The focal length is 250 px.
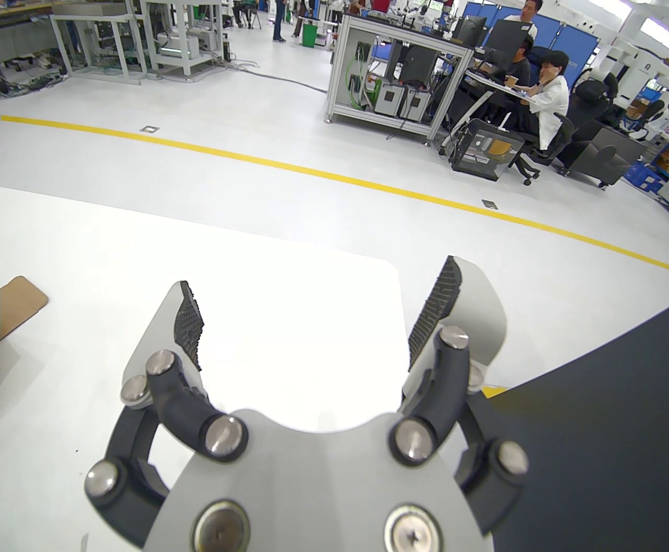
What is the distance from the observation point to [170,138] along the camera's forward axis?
1.96 metres

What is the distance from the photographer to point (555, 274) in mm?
1611

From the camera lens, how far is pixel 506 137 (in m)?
2.17

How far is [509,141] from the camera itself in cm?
219.6

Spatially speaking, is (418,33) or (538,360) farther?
(418,33)

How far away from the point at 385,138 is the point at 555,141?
1.76m

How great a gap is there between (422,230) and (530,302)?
77.0 centimetres

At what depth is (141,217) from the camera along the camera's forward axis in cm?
43.6

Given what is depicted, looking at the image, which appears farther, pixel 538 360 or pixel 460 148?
pixel 460 148

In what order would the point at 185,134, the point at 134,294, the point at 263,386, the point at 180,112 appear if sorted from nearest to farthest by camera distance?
the point at 263,386, the point at 134,294, the point at 185,134, the point at 180,112

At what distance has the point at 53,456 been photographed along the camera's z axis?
8.49 inches

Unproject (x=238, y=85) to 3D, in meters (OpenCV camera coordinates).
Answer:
(-1.034, -2.291, 3.050)

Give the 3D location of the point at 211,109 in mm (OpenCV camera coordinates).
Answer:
(-1093, -1589, 2451)

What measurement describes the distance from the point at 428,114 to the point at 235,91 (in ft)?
7.31

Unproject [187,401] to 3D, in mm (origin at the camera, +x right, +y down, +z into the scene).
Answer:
(-38, 37, 70)

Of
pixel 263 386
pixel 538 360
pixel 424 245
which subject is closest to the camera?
pixel 263 386

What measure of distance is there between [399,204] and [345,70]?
5.284 feet

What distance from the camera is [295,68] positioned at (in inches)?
157.11

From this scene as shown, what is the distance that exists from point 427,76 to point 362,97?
102.3 cm

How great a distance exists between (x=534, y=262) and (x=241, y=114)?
2839 millimetres

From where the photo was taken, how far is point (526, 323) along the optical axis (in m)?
1.29

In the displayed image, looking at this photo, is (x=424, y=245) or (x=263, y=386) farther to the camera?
(x=424, y=245)

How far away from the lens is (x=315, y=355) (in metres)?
0.32
